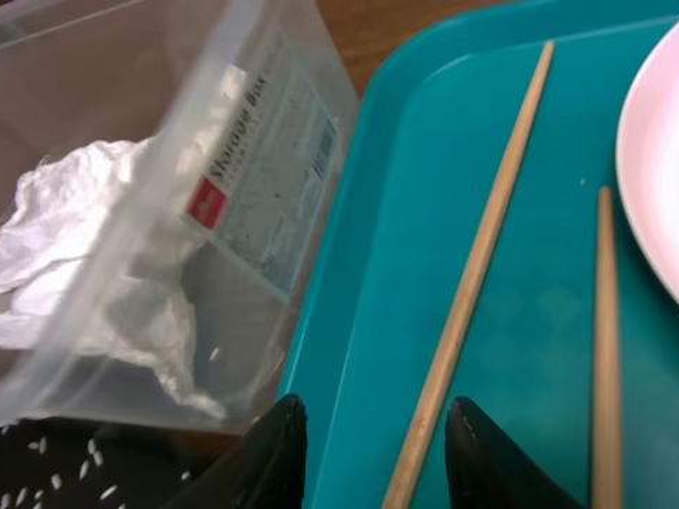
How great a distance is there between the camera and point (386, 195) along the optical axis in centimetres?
20.6

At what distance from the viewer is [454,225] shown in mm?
182

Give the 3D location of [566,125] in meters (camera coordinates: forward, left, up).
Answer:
(0.181, -0.093, 0.053)

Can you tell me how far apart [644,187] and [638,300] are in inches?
1.45

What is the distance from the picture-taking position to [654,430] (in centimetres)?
12.1

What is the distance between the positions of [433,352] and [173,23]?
0.654ft

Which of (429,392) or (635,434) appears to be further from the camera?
(429,392)

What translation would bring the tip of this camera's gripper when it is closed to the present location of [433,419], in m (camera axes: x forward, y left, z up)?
(0.055, -0.024, -0.020)

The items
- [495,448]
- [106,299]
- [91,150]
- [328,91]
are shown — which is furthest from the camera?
[91,150]

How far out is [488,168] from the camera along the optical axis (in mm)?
188

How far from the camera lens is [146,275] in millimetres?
118

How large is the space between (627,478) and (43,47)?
33.9 cm

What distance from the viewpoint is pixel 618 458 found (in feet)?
0.393

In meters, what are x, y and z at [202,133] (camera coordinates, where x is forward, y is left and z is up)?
(0.129, 0.037, 0.033)

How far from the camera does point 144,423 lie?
0.135m

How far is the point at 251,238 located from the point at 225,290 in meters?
0.019

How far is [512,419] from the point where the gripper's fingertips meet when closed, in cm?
6.7

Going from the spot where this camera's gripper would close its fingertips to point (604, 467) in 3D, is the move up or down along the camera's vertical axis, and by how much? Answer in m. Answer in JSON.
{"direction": "down", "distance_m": 0.024}

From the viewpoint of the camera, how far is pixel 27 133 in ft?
1.177

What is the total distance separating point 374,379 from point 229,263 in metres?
0.067

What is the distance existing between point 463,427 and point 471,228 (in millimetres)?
112

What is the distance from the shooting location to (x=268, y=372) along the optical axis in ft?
0.559

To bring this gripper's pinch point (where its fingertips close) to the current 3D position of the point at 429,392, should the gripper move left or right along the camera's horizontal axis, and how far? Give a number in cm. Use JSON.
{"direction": "right", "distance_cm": 2.3}

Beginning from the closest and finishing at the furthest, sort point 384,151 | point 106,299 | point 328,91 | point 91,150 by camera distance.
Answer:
point 106,299 < point 328,91 < point 384,151 < point 91,150

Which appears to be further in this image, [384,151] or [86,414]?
[384,151]

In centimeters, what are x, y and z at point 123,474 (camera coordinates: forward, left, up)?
(19.5, 8.8, -9.1)

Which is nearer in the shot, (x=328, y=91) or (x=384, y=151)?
(x=328, y=91)
